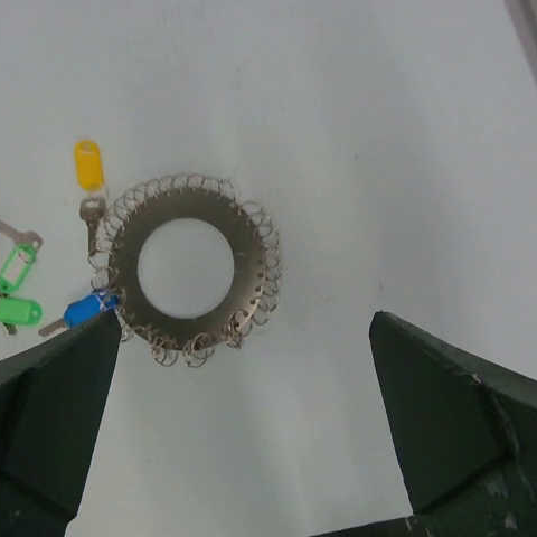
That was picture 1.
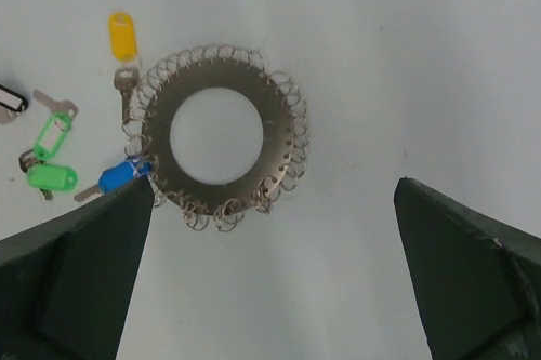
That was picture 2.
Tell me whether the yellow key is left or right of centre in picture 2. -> left
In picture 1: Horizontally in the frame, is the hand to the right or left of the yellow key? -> right
